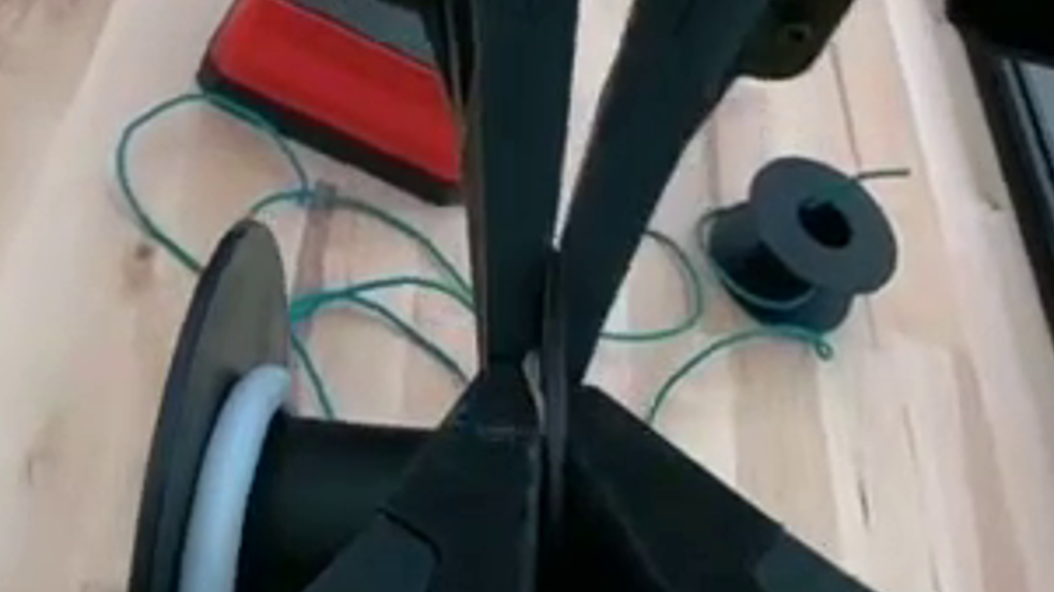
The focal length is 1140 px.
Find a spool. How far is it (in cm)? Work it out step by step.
Pixel: (800, 243)
Edge pixels: (740, 303), (863, 189)
Span in the image = √((863 − 740)² + (303 − 189)²) = 168 px
Physical span ≈ 7.1 cm
Depth = focal length × physical span / span in the image = 1140 × 7.1 / 168 = 48.2 cm
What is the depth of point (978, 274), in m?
0.538
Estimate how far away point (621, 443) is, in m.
0.089
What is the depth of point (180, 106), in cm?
41.8
